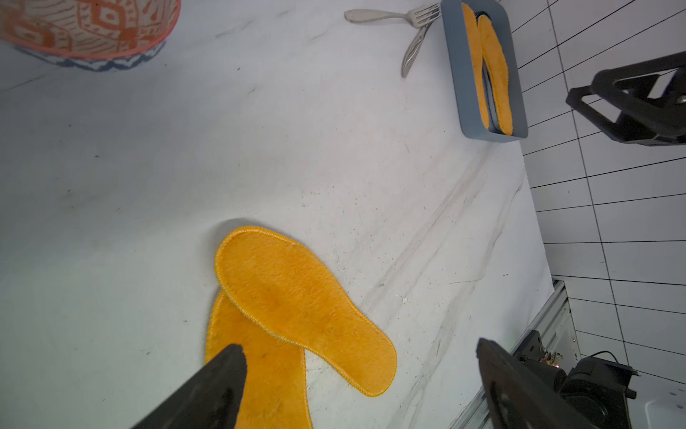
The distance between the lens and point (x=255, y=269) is 21.3 cm.
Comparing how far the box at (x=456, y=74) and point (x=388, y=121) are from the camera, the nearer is point (x=388, y=121).
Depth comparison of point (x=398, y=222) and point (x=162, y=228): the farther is point (x=398, y=222).
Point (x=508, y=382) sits 7.4 cm from the camera.
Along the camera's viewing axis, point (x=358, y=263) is 28.8 cm out.
